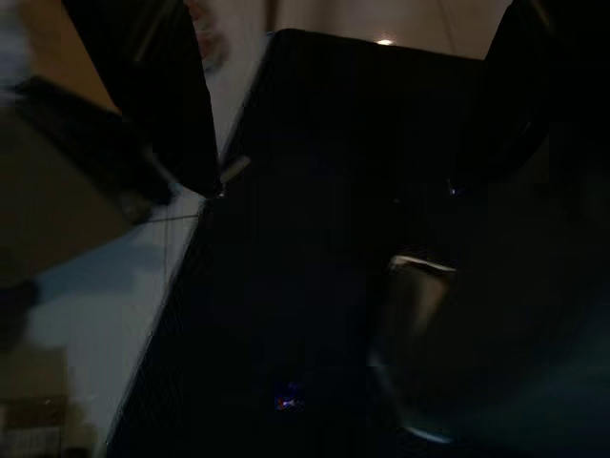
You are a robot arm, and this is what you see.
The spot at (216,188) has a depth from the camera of 11.7 centimetres.
